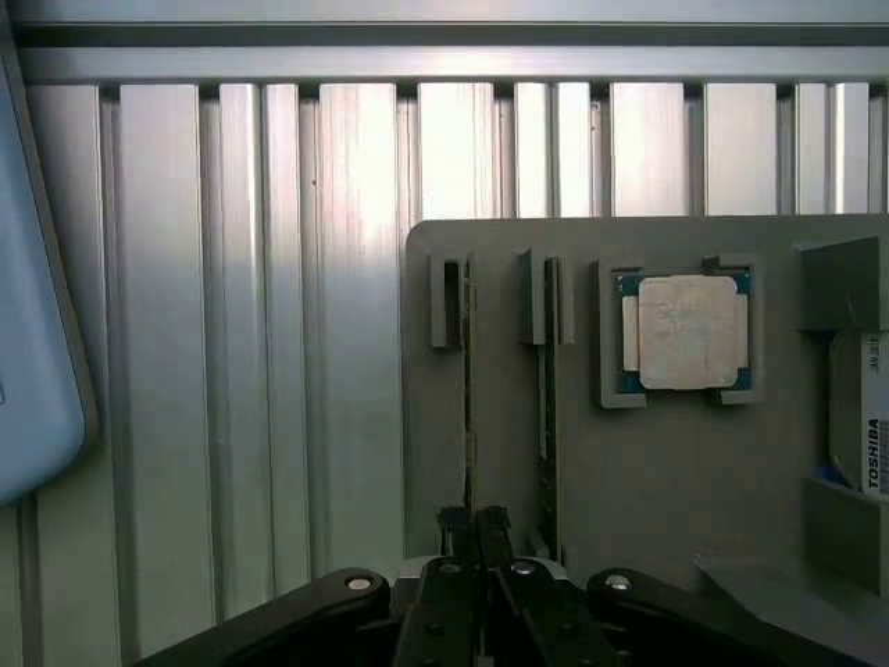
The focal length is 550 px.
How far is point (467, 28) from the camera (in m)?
0.223
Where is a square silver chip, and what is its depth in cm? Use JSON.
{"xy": [684, 331], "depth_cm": 20.6}
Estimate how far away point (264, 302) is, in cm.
22.4
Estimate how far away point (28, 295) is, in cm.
18.6
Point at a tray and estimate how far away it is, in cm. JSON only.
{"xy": [667, 487], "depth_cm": 22.1}
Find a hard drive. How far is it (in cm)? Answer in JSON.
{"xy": [873, 417], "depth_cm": 19.4}
